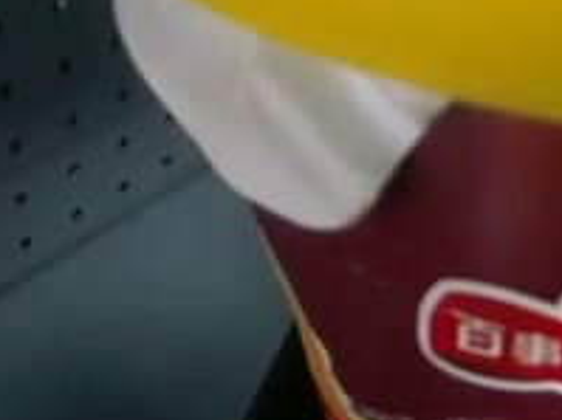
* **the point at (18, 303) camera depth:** 40.0 cm
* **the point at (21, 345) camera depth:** 38.4 cm
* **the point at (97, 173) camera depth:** 40.7 cm
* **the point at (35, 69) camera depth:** 35.4 cm
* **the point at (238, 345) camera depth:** 39.5 cm
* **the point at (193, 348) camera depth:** 39.2 cm
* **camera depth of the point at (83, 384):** 37.3 cm
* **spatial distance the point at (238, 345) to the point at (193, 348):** 1.8 cm
